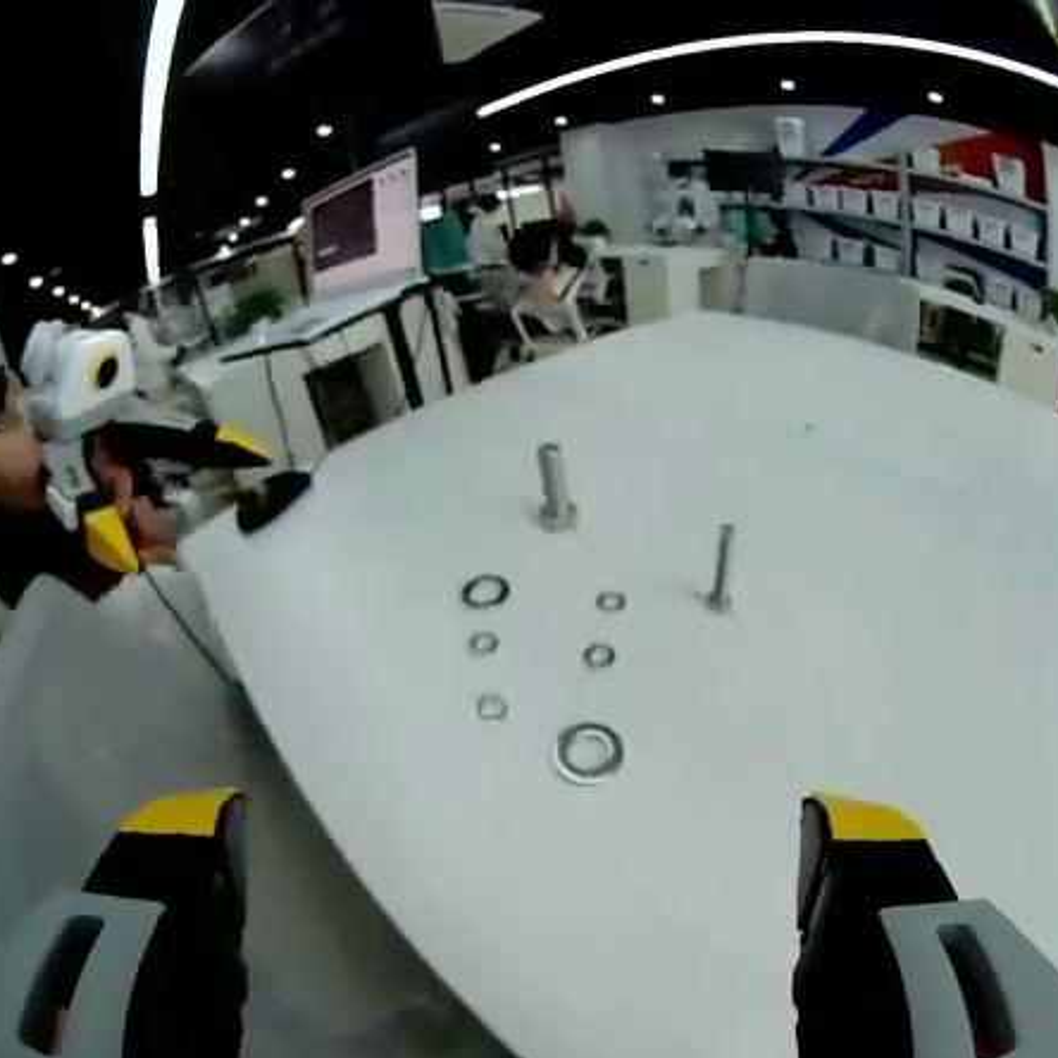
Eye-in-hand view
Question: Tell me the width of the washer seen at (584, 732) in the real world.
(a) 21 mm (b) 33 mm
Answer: b

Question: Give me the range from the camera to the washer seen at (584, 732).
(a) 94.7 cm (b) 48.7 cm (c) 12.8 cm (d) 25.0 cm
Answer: d

